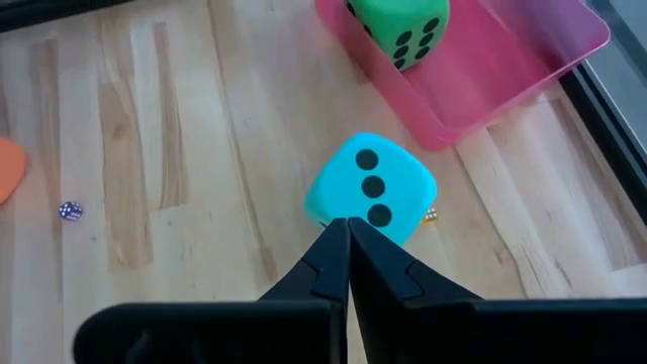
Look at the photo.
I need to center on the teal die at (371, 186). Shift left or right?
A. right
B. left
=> A
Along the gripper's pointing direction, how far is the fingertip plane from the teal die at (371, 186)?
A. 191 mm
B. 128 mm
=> B
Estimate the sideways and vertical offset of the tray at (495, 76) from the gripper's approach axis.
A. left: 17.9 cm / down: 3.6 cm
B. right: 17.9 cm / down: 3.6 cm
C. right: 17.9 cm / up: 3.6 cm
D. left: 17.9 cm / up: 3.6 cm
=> C
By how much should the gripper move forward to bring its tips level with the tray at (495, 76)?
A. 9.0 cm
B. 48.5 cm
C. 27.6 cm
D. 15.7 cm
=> C
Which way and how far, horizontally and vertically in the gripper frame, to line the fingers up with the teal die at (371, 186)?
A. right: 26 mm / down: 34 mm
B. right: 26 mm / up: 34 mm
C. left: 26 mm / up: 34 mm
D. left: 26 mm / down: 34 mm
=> A
